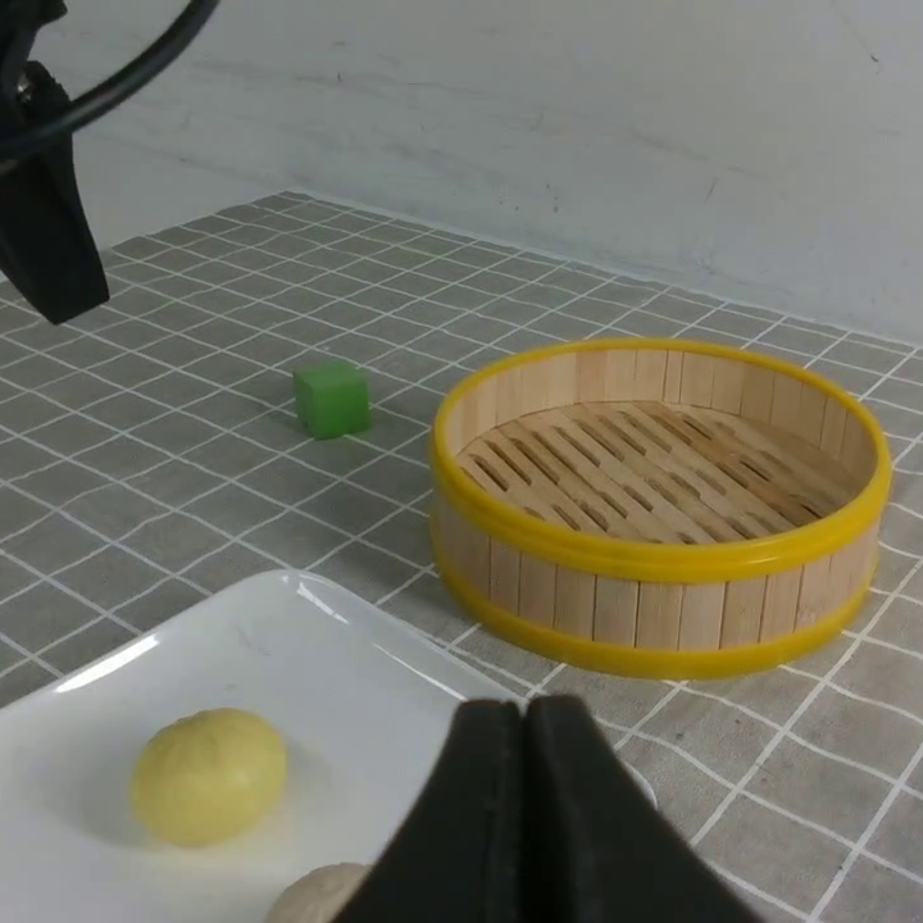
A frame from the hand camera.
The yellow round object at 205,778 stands 1.6 inches high.
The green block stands 1.6 inches high.
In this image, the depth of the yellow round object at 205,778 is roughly 16.3 inches.
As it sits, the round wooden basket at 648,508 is 2.7 inches tall.
